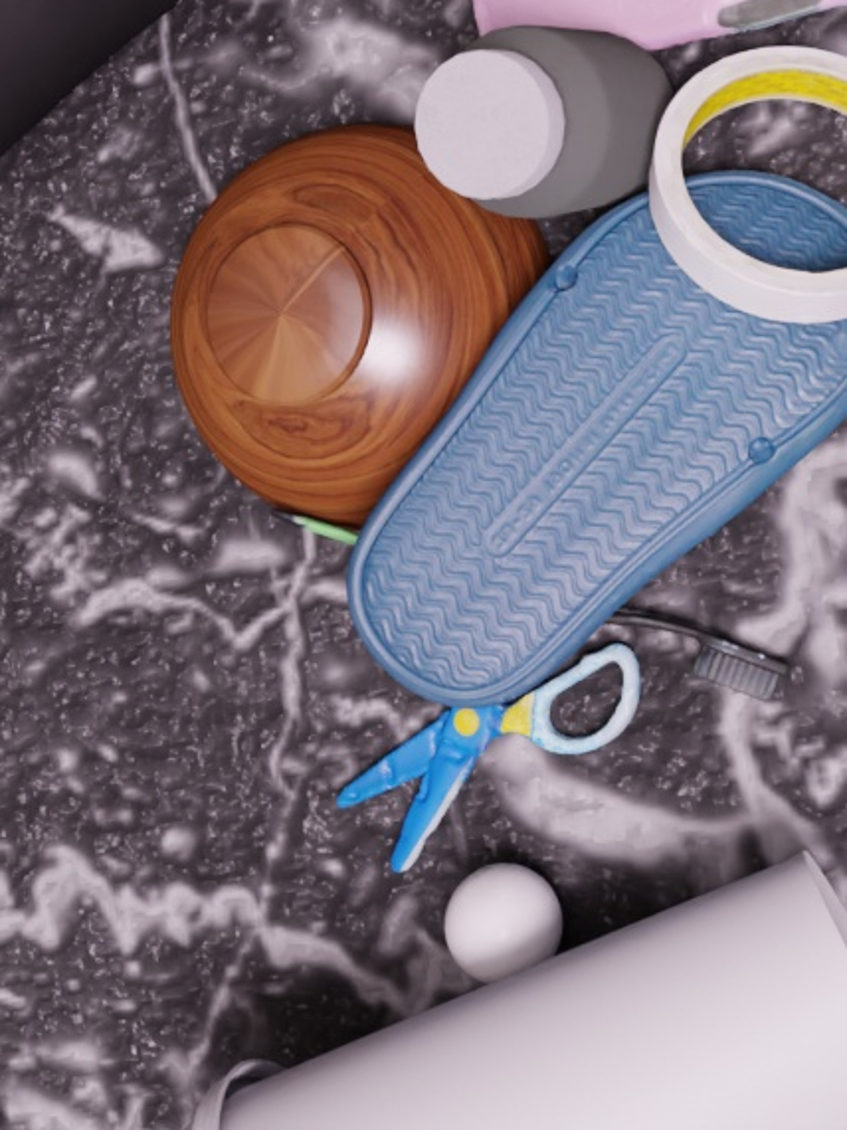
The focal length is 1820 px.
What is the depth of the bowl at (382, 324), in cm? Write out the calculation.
Endpoints: (429, 173), (216, 458)
Real size ≈ 12.3 cm
Size in pixels = √((429 - 216)² + (458 - 173)²) = 356 px
Distance from the camera = focal length · real size / size in pixels = 1820 · 12.3 / 356 = 62.9 cm
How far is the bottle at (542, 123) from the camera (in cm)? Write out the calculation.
Endpoints: (416, 103), (667, 103)
Real size ≈ 8.0 cm
Size in pixels = 667 - 416 = 251 px
Distance from the camera = focal length · real size / size in pixels = 1820 · 8.0 / 251 = 58.0 cm
